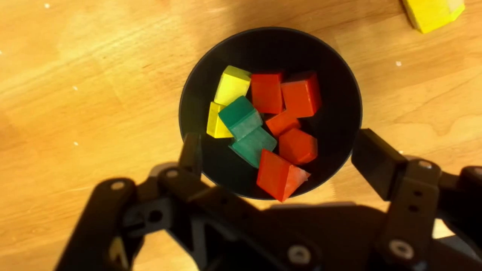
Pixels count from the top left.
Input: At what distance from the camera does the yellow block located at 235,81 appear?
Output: About 27.8 centimeters.
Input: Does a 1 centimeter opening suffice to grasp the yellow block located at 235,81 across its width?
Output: No.
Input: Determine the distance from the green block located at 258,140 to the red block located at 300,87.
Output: Close to 7.1 centimeters.
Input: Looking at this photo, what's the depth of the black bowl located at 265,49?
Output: I'd estimate 28.0 centimeters.
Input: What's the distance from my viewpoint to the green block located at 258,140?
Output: The depth is 29.3 centimeters.
